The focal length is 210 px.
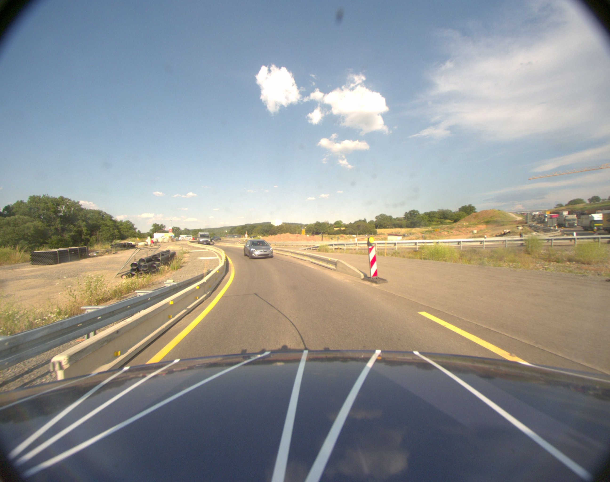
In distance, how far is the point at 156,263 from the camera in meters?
12.8

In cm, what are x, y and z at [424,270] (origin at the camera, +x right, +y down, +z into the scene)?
(504, 116, 909)

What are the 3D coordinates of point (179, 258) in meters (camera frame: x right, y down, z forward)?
(-10.73, 1.27, 18.09)

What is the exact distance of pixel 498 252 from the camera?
52.7ft

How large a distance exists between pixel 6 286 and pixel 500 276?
2172 cm

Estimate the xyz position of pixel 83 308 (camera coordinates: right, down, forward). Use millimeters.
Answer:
(-6451, 1896, 6211)

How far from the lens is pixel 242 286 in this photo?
8.00 metres

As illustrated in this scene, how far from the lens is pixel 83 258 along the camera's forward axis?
20.5 meters

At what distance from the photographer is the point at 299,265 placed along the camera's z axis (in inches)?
504

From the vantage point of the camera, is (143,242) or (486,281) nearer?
(486,281)

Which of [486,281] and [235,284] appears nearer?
[486,281]

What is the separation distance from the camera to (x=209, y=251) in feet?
85.4

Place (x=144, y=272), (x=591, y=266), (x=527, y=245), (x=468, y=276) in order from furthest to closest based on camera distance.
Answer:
1. (x=527, y=245)
2. (x=591, y=266)
3. (x=144, y=272)
4. (x=468, y=276)

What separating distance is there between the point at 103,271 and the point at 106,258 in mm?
9218

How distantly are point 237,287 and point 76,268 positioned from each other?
49.8 ft

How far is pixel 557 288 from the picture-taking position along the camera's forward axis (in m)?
5.65

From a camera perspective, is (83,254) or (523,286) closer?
(523,286)

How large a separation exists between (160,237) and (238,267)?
70.8 meters

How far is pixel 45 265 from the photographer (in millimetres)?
16452

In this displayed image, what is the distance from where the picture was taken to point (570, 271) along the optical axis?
35.0ft

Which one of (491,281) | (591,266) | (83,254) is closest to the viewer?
(491,281)

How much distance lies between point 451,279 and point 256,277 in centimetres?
760

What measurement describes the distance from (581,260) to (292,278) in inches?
751
